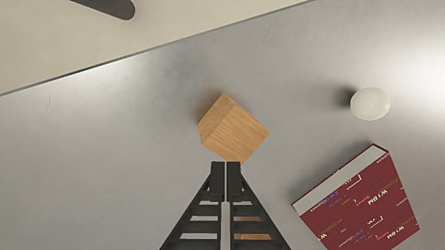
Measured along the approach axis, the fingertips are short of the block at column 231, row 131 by 0.057 m.
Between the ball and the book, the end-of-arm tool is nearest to the ball.
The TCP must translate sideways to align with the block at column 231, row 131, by 0.005 m to the right.
